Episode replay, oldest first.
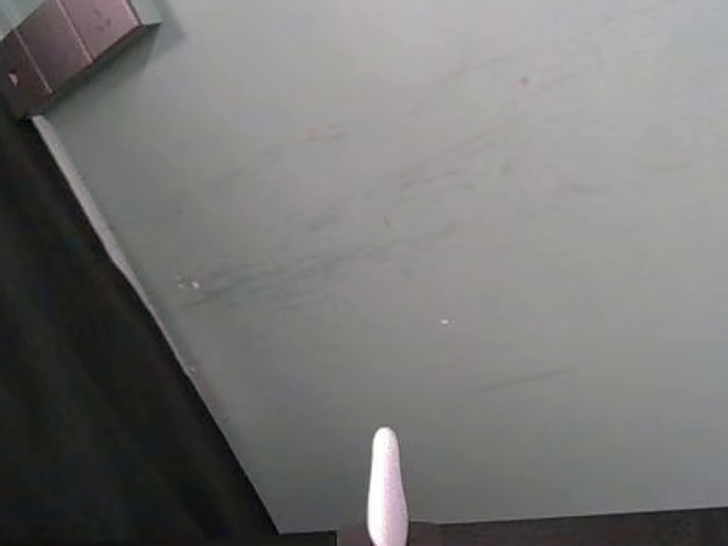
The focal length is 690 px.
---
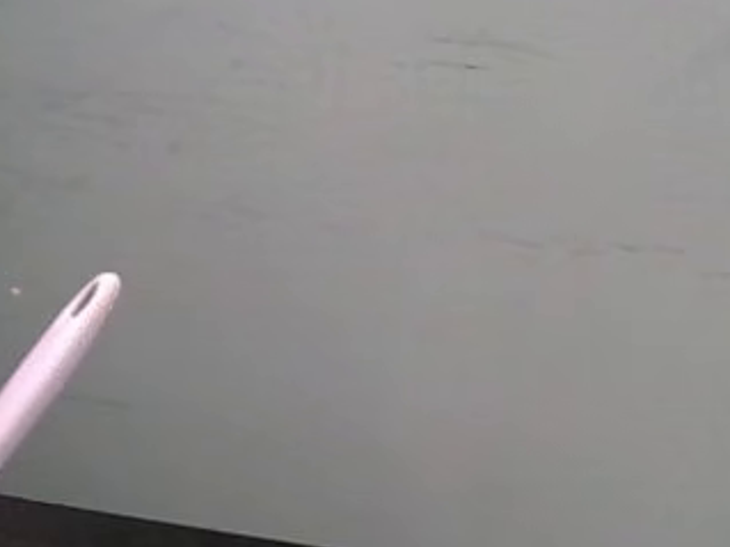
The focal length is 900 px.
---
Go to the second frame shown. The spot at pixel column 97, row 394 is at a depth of thirty-one inches.
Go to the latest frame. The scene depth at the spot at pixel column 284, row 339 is thirty inches.
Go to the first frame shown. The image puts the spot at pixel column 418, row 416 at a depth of thirty-three inches.
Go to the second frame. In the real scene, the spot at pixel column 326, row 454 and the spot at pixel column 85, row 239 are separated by eleven inches, point to point.
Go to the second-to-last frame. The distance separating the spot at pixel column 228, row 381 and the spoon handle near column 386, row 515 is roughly thirty-three inches.
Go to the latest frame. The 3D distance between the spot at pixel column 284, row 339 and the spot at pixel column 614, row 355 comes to eleven inches.
